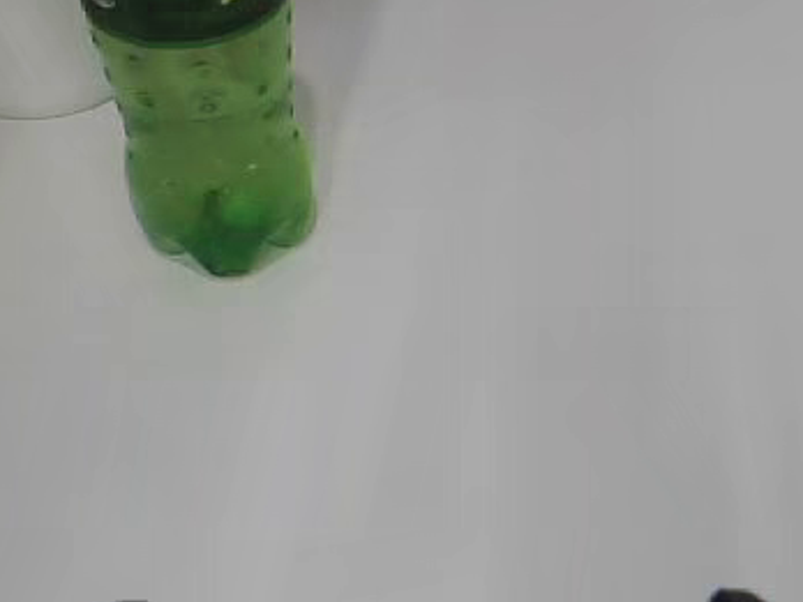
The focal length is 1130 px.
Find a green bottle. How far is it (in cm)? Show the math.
Pixel: (201, 100)
Edges: (118, 111), (295, 91)
Apparent size = sqrt((295 - 118)**2 + (111 - 91)**2) = 178 px
Real size ~ 4.8 cm
Distance = focal length * real size / apparent size = 1130 * 4.8 / 178 = 30.5 cm
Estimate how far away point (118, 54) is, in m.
0.290
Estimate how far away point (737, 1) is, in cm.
44.0
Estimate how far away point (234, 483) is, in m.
0.301
